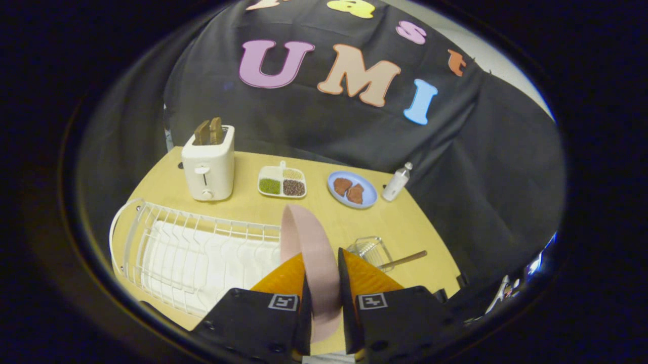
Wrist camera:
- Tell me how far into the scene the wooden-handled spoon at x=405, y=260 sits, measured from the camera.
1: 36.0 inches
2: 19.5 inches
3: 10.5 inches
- 3: 10.5 inches
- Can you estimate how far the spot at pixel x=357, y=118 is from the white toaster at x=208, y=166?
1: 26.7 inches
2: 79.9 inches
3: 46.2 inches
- 1: 26.7 inches
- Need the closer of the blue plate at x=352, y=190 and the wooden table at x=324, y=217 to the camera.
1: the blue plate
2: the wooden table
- 2: the wooden table
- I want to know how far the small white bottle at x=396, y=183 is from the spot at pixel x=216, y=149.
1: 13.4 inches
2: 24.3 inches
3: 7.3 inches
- 2: 24.3 inches
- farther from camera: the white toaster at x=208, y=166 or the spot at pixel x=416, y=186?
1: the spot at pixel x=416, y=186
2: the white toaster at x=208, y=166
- 1: the spot at pixel x=416, y=186
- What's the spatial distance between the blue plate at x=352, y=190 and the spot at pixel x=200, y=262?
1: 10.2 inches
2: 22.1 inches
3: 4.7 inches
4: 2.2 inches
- 2: 22.1 inches
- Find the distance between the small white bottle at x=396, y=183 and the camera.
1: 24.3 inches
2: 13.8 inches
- 1: 24.3 inches
